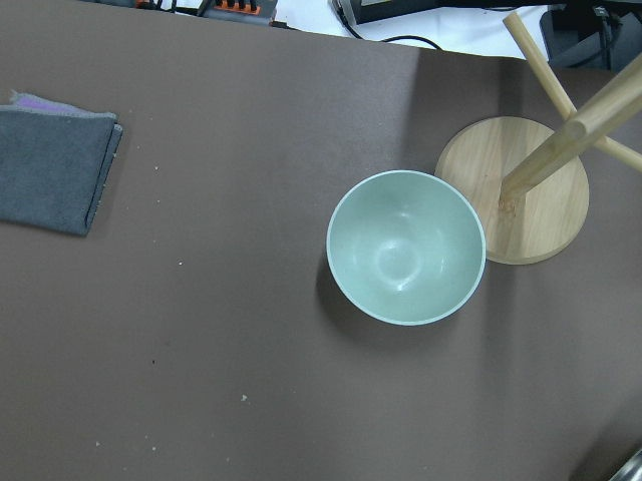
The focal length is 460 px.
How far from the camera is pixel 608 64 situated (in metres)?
0.551

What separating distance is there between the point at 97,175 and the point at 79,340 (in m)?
0.157

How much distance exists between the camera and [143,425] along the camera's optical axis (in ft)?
1.348

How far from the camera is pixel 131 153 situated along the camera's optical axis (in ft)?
1.540

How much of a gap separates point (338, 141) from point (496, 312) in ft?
0.742

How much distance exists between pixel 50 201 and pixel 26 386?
17.2 cm

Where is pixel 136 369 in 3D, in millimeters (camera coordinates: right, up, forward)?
(-169, -119, 422)

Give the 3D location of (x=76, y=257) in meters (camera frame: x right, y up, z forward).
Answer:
(-0.236, -0.017, 0.445)

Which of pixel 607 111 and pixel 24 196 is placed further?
pixel 24 196

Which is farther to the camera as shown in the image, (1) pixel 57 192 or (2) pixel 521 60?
(2) pixel 521 60

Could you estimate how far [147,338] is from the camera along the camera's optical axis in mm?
428

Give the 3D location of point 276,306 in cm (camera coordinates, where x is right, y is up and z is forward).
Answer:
(-4.3, -6.3, 43.5)

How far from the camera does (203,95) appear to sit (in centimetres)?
48.4

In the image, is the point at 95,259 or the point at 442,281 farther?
the point at 95,259

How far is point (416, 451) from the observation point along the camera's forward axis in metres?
0.407

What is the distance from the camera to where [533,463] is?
0.405 meters

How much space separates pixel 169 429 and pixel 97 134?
0.291m

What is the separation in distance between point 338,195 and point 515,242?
0.571 feet

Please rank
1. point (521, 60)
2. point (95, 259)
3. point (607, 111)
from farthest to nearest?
1. point (521, 60)
2. point (95, 259)
3. point (607, 111)

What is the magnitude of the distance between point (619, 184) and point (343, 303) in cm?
30.2

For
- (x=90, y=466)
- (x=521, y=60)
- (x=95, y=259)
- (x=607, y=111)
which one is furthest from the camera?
(x=521, y=60)

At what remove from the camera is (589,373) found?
1.387ft

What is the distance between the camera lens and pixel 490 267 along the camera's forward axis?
1.459 ft
